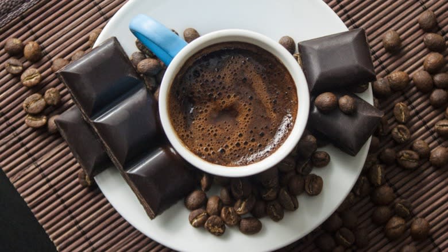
The blue cup handle @ 157,37 vs the surface at 387,210, which is nearer the lens? Tell me briefly.
Answer:
Closer: the blue cup handle @ 157,37
The surface at 75,36 vs the cup's white rim @ 263,45, which is nearer the lens? Tell me briefly.
Answer:
Closer: the cup's white rim @ 263,45
How far does the camera sit from the chocolate square @ 336,61? Answer in a sentence.
Answer:
That's 13.2 inches.
Checking: how far is the coffee foam @ 232,103 from my camera right now? Answer in a sentence.
Answer:
It's about 12.9 inches away.
Find out if the surface at 128,145 is farther than 8 inches from the camera
Reply YES or NO.
Answer:
YES
Please compute the straight-line distance between the surface at 128,145 and the coffee foam @ 232,103. Tell me briefly.
Answer:
About 2.1 inches.
